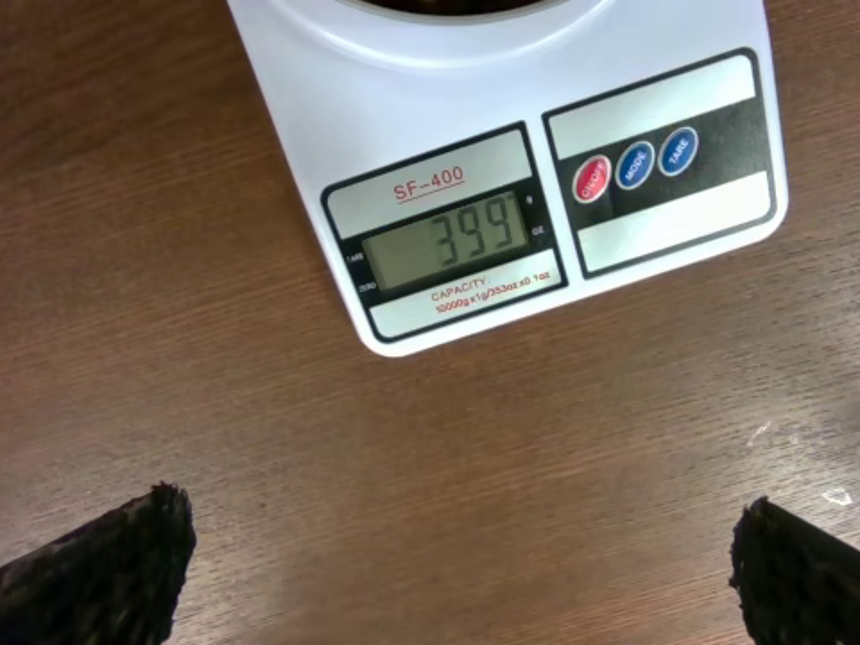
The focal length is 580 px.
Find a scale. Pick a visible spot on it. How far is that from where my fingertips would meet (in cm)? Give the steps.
Where the fingertips would meet: pixel (468, 529), depth ≈ 9.5 cm
Scale: pixel (534, 146), depth ≈ 18.2 cm
Forward = object depth - fingertip depth = 18.2 - 9.5 = 8.7 cm
Right of the fingertips ≈ 2.0 cm
Down from the fingertips ≈ -8.9 cm
Total distance = √(forward² + right² + down²) = √(8.7² + 2.0² + (-8.9)²) = 12.6 cm
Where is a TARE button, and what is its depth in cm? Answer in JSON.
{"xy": [590, 181], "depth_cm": 18.7}
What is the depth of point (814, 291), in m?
0.22
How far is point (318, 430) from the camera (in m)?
0.22
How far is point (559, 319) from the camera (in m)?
0.22
